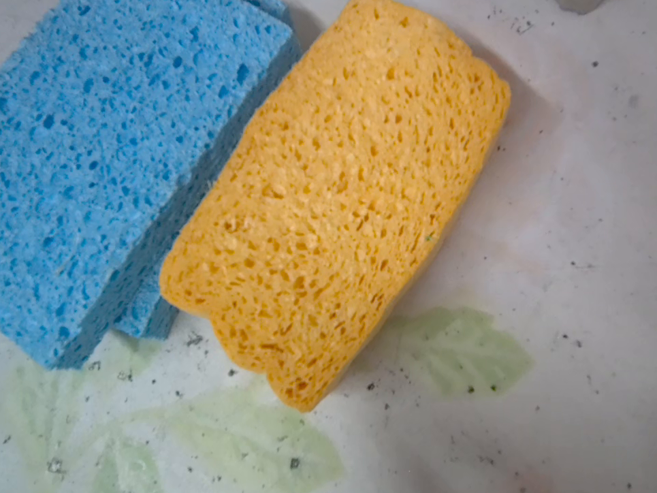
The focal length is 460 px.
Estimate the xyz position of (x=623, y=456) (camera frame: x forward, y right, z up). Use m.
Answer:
(0.131, 0.096, -0.063)

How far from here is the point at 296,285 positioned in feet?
0.432

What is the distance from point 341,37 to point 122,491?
15.5cm

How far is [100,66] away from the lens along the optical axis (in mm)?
164

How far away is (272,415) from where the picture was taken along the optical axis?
6.13 inches

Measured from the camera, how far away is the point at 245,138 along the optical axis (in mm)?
144

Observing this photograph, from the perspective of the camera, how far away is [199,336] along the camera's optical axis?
0.167 metres

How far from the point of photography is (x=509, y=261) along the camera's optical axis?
15.3 cm

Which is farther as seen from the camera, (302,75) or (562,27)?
(562,27)

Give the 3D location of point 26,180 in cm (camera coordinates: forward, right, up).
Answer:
(15.8, -9.0, 1.8)

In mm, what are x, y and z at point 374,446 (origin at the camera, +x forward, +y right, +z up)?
(147, 16, -62)

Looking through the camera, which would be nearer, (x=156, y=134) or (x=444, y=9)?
(x=156, y=134)

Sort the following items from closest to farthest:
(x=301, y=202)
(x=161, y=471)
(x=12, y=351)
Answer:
(x=301, y=202)
(x=161, y=471)
(x=12, y=351)

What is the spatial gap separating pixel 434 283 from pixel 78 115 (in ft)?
0.410

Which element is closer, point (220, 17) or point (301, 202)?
point (301, 202)

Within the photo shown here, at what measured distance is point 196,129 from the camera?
0.497ft

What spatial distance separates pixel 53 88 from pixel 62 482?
120 millimetres

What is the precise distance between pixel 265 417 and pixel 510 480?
83 mm

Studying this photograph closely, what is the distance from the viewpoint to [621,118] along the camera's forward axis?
0.517 ft

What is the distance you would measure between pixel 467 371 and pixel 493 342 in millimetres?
13

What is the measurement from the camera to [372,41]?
14.5cm

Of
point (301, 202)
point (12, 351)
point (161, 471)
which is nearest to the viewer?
point (301, 202)

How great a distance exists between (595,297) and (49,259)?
0.569ft
